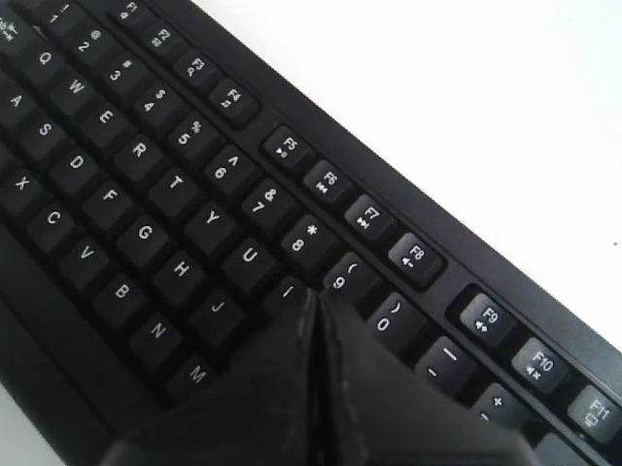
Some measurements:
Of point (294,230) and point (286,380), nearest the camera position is point (286,380).
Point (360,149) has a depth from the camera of 0.164 m.
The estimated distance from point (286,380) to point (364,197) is 0.091 m.
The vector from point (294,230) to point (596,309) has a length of 0.109 m.
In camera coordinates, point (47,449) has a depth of 0.164 m.
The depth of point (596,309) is 0.169 m.
